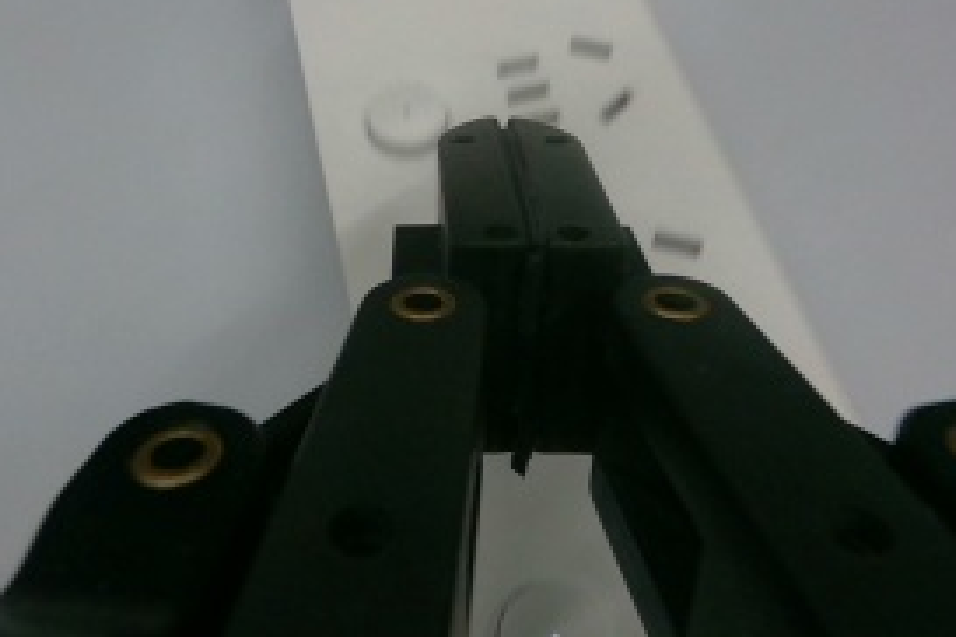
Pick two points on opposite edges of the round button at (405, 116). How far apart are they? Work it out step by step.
Real span ≈ 1.4 cm
Endpoints: (377, 146), (431, 91)
Span in pixels = √((431 - 377)² + (146 - 91)²) = 77 px
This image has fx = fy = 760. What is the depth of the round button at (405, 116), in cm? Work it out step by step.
Distance from the camera = focal length × real span / span in pixels = 760 × 1.4 / 77 = 13.8 cm
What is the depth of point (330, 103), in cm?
14.2
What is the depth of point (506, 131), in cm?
11.1
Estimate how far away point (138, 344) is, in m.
0.151
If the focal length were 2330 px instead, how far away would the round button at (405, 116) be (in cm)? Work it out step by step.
Distance from the camera = focal length × real span / span in pixels = 2330 × 1.4 / 77 = 42.4 cm
